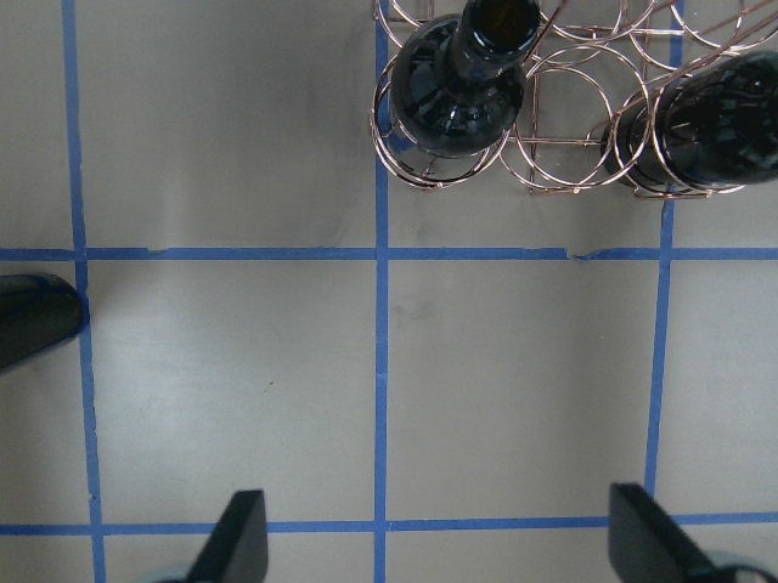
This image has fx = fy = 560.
**What forward distance along the tool axis separates the fingertips from the bottle seen at 457,75? (Unit: cm) Tell me briefly.**
10.6 centimetres.

**Looking at the wrist camera feed, what's the up/down separation between the bottle seen at 457,75 and the gripper's pointing line? (Unit: cm) Tell me briefly.**
Target offset 14.7 centimetres up.

**Relative to the TCP, is the bottle seen at 457,75 off to the right? (yes/no)**
Yes.

